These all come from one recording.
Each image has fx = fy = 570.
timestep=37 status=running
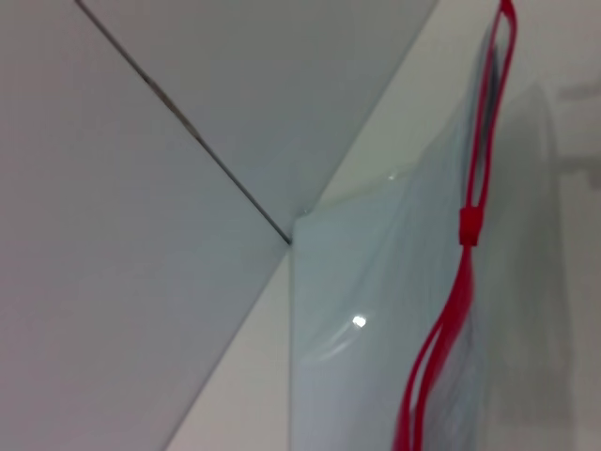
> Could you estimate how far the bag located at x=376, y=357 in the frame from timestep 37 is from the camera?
roughly 34.8 centimeters
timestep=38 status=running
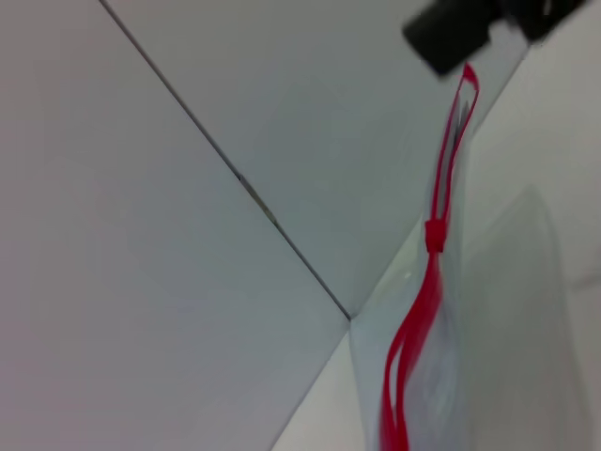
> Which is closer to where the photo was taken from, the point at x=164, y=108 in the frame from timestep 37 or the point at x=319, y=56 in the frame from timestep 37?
the point at x=164, y=108 in the frame from timestep 37
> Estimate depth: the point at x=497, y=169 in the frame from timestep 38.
roughly 49.7 centimeters
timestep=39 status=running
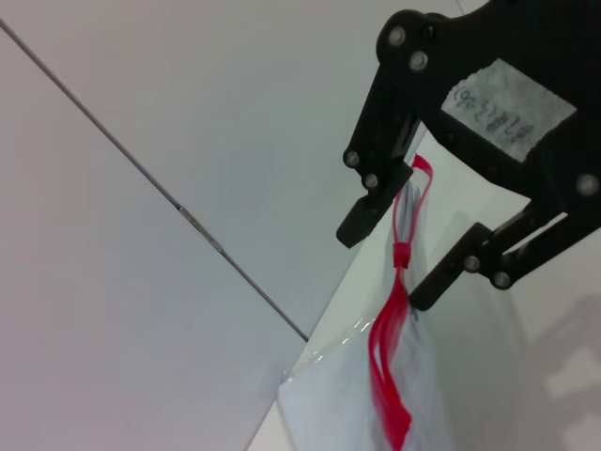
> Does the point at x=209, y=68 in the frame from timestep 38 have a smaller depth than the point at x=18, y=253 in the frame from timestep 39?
no
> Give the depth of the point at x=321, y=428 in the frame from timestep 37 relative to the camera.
roughly 34.1 centimeters
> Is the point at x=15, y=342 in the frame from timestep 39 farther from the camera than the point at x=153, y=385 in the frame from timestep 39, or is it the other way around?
the point at x=153, y=385 in the frame from timestep 39
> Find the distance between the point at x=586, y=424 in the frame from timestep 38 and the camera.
roughly 31.6 centimeters
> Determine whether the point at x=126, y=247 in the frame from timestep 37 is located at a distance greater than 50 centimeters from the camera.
no
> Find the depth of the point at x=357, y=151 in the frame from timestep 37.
roughly 46.8 centimeters
